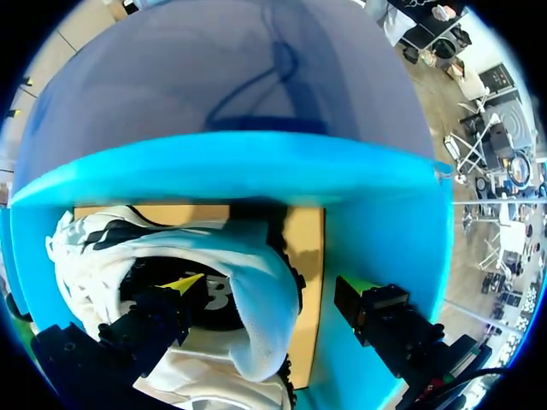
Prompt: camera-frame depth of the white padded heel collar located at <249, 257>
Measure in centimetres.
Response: 8.7

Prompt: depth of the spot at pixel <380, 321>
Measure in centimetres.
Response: 5.0

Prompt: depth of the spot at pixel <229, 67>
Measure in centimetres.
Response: 17.8

